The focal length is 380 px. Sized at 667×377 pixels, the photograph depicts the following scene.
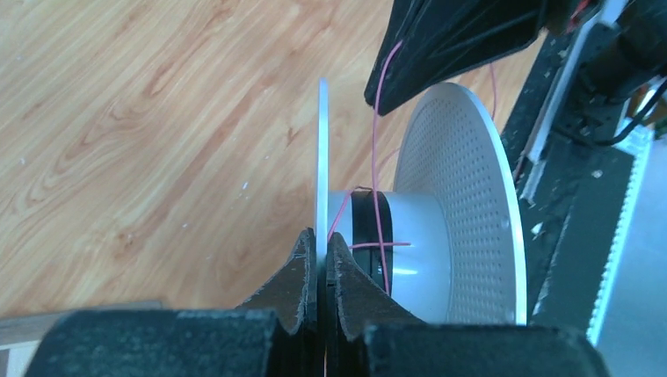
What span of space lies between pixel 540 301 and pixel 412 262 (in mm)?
278

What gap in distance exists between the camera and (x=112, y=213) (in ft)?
1.180

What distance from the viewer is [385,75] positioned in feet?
0.584

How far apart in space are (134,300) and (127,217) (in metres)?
0.079

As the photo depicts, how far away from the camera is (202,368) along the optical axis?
31mm

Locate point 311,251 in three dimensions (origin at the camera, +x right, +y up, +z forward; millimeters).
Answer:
(-7, -19, 115)

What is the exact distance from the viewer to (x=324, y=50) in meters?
0.460

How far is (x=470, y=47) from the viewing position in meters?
0.173

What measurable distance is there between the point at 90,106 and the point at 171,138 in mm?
95

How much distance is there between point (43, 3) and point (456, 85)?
1.640 feet

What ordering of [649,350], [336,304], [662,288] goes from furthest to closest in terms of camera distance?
[662,288]
[649,350]
[336,304]

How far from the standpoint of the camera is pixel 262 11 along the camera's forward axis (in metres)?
0.468

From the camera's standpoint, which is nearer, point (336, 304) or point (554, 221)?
point (336, 304)

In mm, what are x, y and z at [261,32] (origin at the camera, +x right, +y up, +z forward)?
(-87, 187, 457)

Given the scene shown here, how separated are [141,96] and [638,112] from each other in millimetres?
592

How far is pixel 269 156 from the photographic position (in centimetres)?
40.1

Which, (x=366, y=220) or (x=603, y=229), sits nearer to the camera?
(x=366, y=220)

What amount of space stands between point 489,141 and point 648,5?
38.0cm

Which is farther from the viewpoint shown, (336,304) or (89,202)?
(89,202)

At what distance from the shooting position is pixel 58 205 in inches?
13.99

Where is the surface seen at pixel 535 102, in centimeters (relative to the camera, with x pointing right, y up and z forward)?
(25.2, 10.8, 47.8)

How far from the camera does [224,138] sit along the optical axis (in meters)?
0.403

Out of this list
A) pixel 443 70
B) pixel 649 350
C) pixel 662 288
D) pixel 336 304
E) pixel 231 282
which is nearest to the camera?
pixel 336 304
